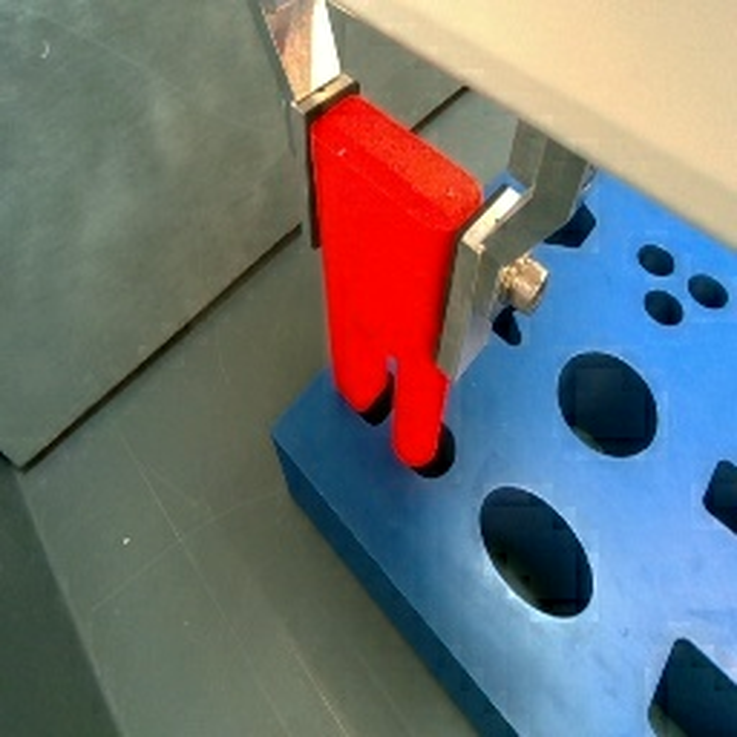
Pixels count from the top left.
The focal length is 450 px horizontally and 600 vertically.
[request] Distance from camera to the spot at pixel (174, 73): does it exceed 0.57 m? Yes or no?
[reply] no
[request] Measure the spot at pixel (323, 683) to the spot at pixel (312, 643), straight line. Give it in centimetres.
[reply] approx. 1.4 cm
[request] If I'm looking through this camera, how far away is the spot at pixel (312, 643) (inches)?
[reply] approx. 8.2 in
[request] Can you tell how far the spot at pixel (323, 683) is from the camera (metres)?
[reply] approx. 0.200 m
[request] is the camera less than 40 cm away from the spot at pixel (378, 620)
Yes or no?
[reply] yes
